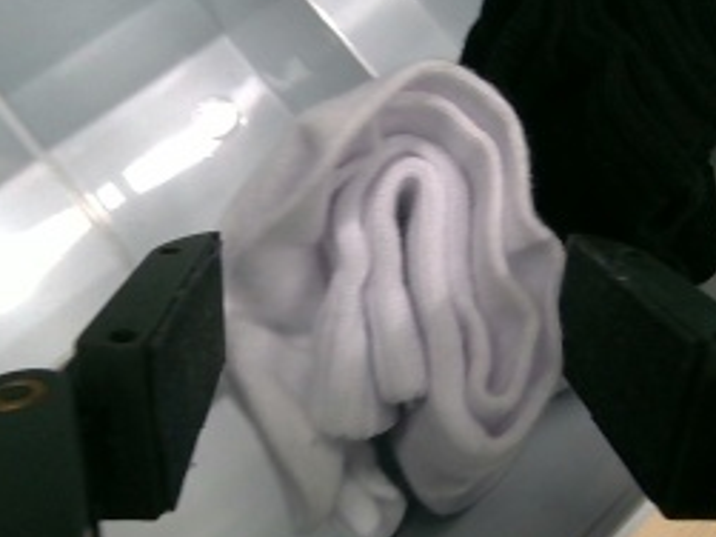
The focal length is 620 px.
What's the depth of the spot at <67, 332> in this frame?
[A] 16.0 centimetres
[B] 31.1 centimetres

A

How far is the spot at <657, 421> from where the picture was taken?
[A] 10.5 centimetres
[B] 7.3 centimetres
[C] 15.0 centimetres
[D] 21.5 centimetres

B

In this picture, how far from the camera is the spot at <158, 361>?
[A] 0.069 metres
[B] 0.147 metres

A

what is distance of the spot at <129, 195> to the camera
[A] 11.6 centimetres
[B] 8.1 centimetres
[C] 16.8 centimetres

C

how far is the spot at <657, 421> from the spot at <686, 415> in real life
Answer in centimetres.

0.5 centimetres.

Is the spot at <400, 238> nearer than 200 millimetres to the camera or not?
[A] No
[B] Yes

B

